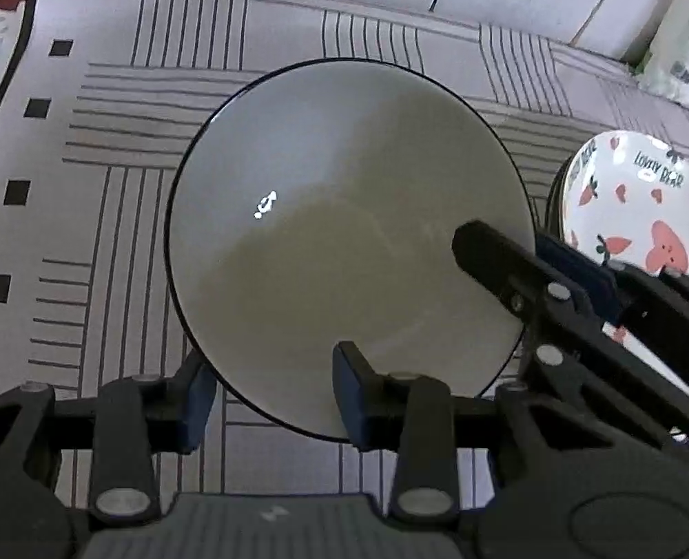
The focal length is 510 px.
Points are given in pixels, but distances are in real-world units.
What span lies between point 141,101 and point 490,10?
291 millimetres

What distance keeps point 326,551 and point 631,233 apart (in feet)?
1.05

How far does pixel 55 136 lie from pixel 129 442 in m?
0.25

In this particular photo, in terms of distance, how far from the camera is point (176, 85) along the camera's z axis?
0.28m

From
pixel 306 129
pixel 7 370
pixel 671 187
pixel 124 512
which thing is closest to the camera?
pixel 124 512

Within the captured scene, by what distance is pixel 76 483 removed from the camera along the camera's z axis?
19.6cm

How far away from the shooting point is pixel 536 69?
1.229 feet

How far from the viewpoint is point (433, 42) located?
0.35 m

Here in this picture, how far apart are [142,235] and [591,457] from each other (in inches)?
9.21

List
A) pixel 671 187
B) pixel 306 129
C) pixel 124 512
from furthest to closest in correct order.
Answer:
pixel 671 187 > pixel 306 129 > pixel 124 512

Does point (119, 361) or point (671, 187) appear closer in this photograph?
point (119, 361)

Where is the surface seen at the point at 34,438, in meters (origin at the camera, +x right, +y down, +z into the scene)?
(-0.049, 0.027, 0.069)

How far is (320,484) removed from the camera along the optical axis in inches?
9.02

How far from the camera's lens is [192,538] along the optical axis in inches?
2.17

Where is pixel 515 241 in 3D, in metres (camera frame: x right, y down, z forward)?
(0.059, -0.012, 0.168)

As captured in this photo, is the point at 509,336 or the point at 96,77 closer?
the point at 509,336

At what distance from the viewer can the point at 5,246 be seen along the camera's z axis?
0.737 ft

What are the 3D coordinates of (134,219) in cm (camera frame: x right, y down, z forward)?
(-10.9, -3.1, 25.0)

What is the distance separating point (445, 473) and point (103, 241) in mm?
225

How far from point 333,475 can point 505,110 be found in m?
0.27

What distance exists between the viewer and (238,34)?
0.31 m

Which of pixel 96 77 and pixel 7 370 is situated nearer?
pixel 7 370

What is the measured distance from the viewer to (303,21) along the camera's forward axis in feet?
1.08
